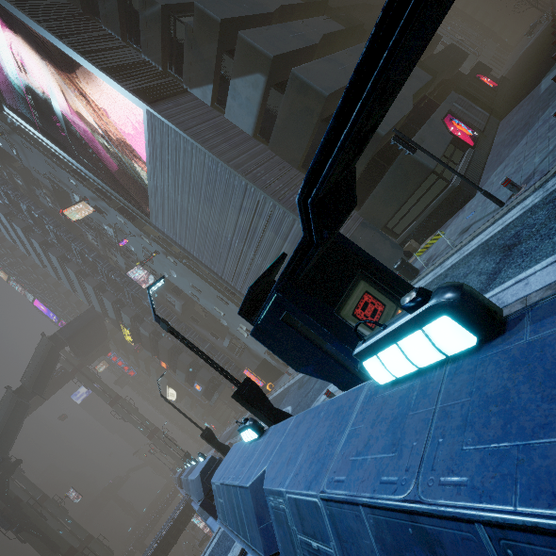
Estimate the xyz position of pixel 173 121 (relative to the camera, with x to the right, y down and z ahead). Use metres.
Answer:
(-5.16, -7.79, 15.29)

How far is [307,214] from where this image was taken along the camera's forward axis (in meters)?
3.41

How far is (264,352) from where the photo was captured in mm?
29304

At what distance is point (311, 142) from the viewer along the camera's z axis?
1538 centimetres

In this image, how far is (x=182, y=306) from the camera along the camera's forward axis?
33.5 m

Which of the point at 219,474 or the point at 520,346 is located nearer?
the point at 520,346

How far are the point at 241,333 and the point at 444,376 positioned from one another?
28101 millimetres

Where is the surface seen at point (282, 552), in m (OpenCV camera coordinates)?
(0.05, 3.29, 3.57)

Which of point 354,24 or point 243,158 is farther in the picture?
point 354,24

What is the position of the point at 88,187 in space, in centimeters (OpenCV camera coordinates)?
(-1734, -829, 2830)

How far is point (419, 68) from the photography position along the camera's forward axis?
19057 mm

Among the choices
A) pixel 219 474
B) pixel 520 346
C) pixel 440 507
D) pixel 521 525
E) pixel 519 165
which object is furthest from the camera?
pixel 519 165

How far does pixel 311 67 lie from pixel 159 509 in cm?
9470

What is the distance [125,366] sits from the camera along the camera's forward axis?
67.4m

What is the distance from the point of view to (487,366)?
5.67 ft

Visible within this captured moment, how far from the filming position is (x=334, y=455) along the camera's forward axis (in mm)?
2736

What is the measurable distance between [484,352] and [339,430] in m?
1.73

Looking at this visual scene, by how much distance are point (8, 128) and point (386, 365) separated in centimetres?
4038

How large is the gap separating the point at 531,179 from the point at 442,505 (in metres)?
10.1

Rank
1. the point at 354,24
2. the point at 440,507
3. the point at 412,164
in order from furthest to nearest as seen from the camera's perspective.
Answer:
the point at 354,24
the point at 412,164
the point at 440,507

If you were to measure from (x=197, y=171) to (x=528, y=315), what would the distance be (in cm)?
1662

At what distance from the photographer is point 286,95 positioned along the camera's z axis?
46.4 ft

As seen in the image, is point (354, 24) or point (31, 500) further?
point (31, 500)
